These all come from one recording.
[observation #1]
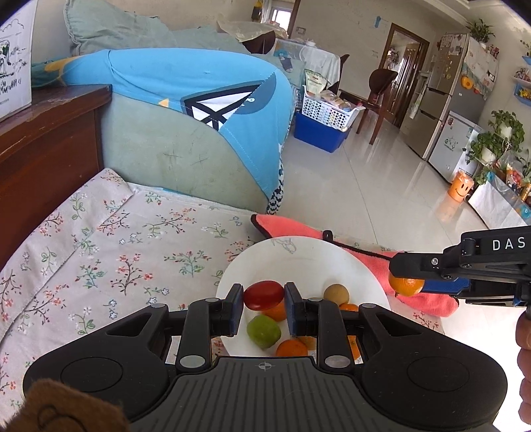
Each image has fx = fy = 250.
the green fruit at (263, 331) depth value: 218 millimetres.
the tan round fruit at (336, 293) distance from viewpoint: 262 millimetres.
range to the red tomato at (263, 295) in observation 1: 140 millimetres.
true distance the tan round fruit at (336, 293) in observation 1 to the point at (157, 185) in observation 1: 341 millimetres.
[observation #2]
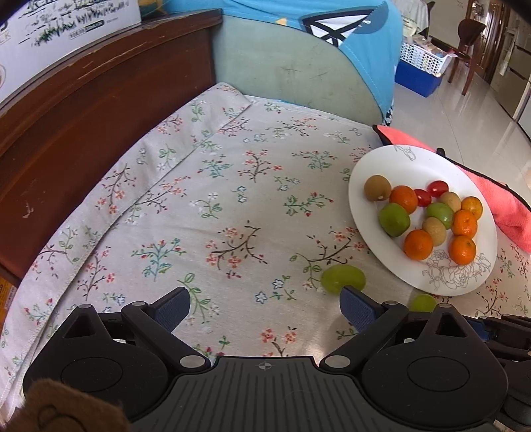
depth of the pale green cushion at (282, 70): 358 millimetres.
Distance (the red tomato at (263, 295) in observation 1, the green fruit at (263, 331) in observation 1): 97 millimetres.
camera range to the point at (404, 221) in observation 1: 1210 millimetres.
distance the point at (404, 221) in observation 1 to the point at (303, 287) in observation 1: 1168 millimetres.
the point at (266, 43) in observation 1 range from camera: 1580 millimetres.
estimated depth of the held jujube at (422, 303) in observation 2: 168 millimetres.
